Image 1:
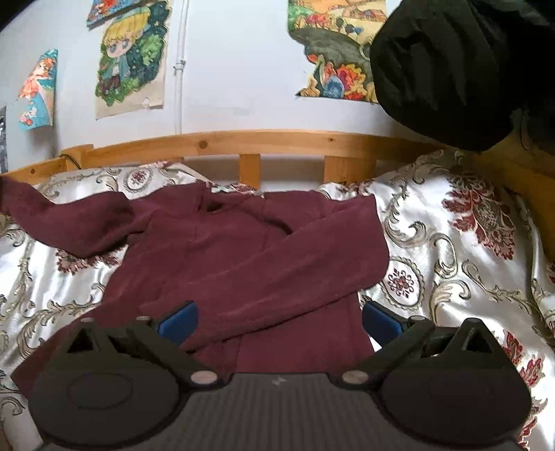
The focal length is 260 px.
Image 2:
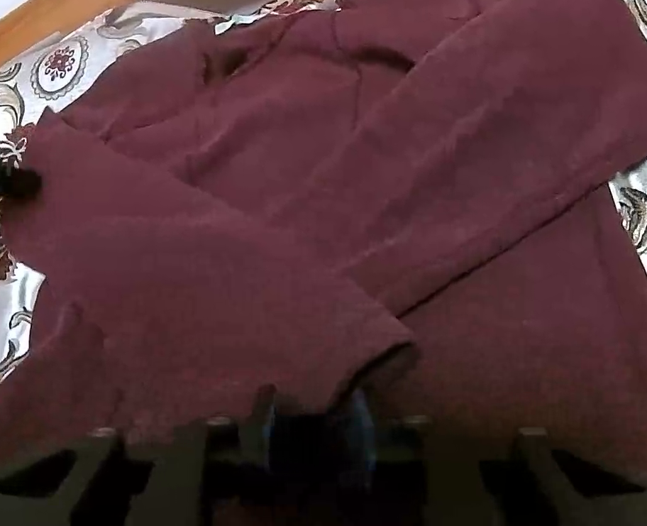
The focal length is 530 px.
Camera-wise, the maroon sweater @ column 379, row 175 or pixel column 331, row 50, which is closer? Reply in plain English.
Looks like the maroon sweater @ column 379, row 175.
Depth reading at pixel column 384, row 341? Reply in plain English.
Estimated at 18.3 cm.
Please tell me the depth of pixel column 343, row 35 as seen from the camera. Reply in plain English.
31.4 cm.
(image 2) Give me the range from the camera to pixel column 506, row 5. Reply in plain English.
Pixel column 506, row 5 sits about 24.1 cm away.
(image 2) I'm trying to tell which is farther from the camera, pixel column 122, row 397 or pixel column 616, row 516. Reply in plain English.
Pixel column 122, row 397 is farther.
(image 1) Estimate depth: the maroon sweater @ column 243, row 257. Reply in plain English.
Maybe 34.6 cm.
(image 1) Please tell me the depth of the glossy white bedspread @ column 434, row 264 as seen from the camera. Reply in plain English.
28.8 cm, roughly.
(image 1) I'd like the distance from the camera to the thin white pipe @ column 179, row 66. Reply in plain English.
Estimated at 51.3 cm.
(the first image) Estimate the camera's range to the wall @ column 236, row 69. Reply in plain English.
It's about 52.2 cm away.
